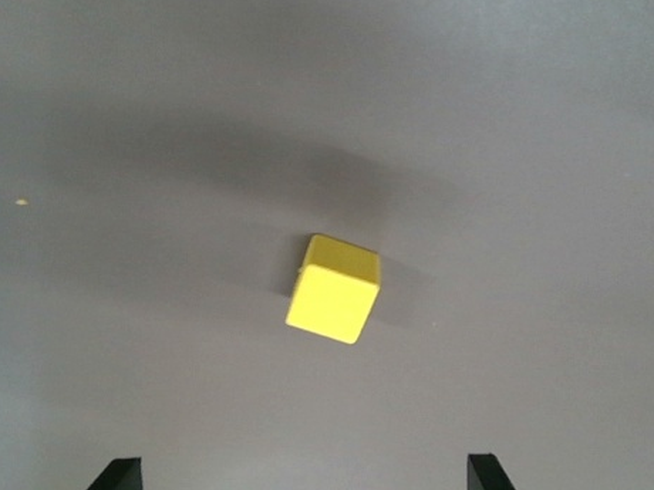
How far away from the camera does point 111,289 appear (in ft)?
1.401

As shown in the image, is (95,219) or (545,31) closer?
(545,31)

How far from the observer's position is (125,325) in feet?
1.448

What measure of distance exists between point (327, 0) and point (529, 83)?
5.17 inches

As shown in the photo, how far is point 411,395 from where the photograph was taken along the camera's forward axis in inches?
17.59

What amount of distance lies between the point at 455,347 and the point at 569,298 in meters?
0.091

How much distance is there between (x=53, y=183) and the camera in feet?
1.290

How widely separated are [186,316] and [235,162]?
0.134m

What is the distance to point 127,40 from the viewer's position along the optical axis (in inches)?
13.65

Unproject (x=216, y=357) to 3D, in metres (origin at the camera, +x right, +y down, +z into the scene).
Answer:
(-0.089, 0.091, 0.447)

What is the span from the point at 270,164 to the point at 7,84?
0.584 feet

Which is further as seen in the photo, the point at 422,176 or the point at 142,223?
the point at 142,223

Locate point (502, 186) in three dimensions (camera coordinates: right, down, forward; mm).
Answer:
(117, -39, 365)

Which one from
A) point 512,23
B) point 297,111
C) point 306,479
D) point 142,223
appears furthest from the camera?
point 306,479

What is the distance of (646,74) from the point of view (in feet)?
1.074

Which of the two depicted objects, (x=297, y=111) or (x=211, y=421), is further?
(x=211, y=421)

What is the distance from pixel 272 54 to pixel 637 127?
232mm

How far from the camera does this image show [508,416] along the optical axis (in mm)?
447

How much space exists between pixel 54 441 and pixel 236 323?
0.229 meters

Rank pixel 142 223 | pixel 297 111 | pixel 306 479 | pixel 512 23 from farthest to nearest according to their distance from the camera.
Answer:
1. pixel 306 479
2. pixel 142 223
3. pixel 297 111
4. pixel 512 23

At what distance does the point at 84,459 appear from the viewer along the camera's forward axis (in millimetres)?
512

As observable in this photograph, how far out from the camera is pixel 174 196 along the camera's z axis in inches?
15.33

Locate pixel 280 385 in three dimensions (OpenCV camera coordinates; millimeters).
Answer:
(-38, 117, 454)
